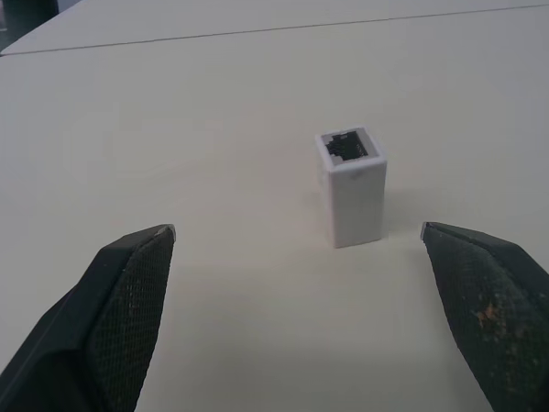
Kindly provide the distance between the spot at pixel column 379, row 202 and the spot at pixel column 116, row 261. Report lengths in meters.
about 0.079 m
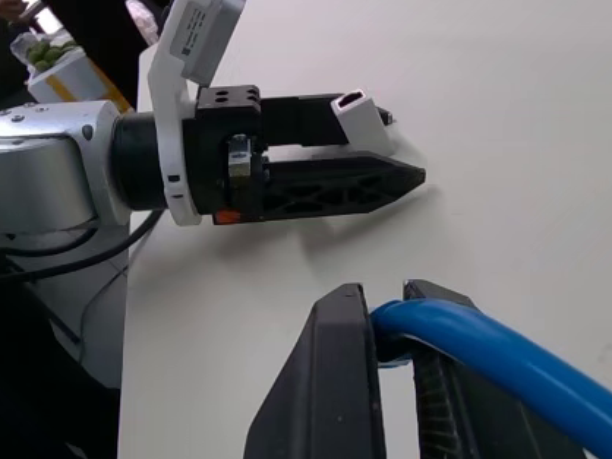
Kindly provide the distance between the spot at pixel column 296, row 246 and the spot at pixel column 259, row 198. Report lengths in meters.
about 0.029 m
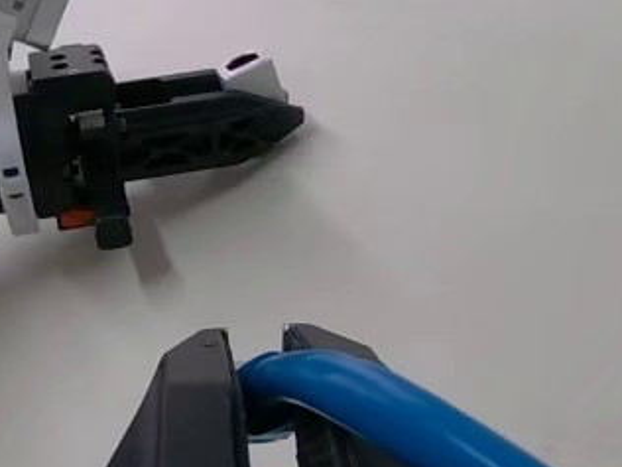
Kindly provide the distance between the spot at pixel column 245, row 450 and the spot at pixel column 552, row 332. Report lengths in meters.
about 0.152 m
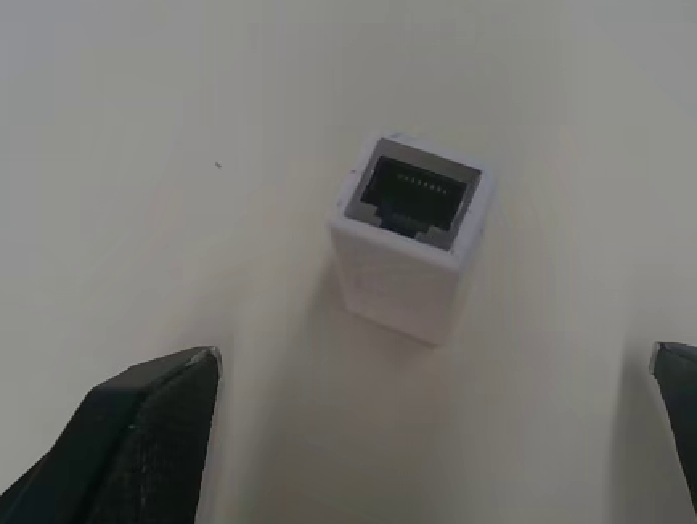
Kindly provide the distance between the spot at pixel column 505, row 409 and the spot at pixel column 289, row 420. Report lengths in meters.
about 0.036 m
